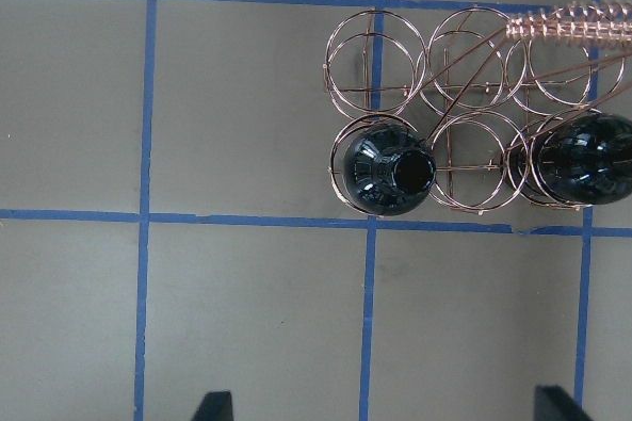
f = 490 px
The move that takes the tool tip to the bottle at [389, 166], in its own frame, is 15 millimeters right, 76 millimeters up and 137 millimeters forward.
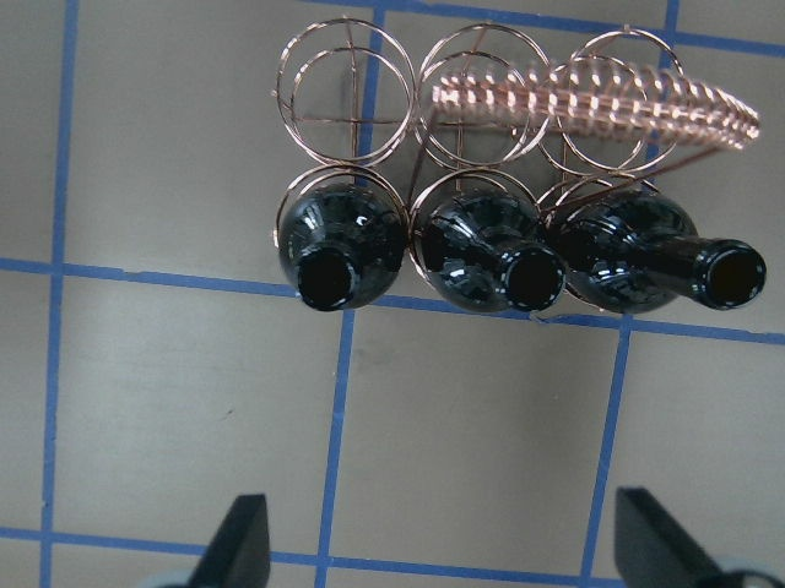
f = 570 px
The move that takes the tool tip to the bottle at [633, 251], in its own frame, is 111 millimeters right, 68 millimeters up and 142 millimeters forward.
